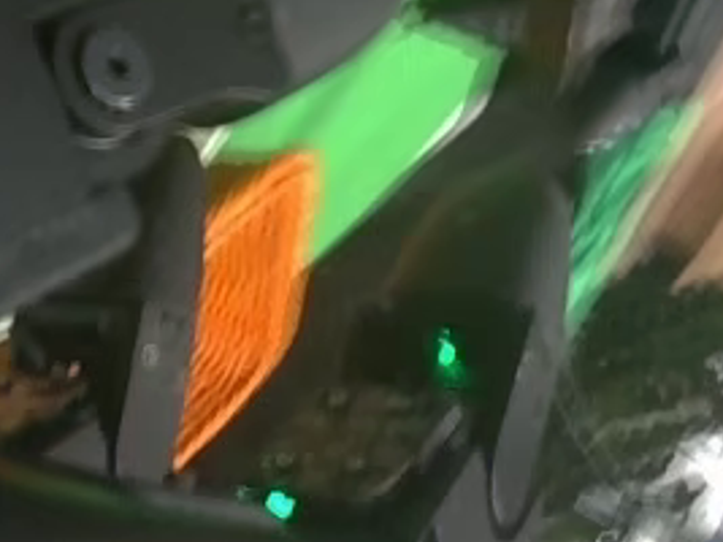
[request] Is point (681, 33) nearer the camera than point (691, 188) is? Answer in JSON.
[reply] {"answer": true}
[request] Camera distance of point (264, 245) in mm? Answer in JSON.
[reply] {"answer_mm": 505}
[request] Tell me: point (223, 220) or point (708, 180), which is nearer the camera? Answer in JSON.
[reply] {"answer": "point (223, 220)"}
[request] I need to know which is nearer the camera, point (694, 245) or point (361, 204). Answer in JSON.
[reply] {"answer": "point (361, 204)"}
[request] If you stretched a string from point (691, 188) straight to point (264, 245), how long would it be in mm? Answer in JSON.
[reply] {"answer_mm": 1856}
